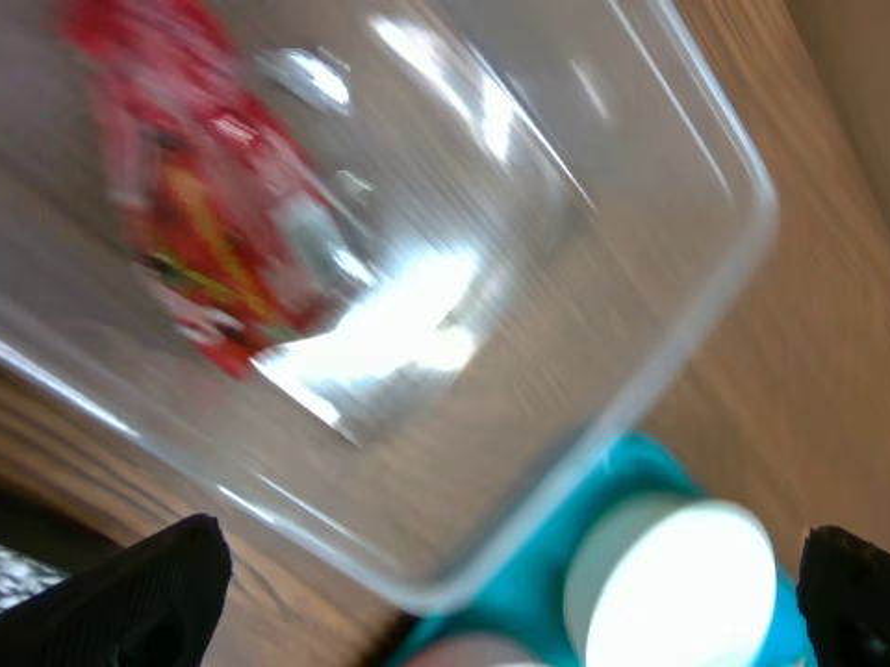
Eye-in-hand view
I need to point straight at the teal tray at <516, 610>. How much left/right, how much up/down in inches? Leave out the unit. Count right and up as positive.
+0.0, -7.7
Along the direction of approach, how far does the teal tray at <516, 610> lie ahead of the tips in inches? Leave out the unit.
5.8
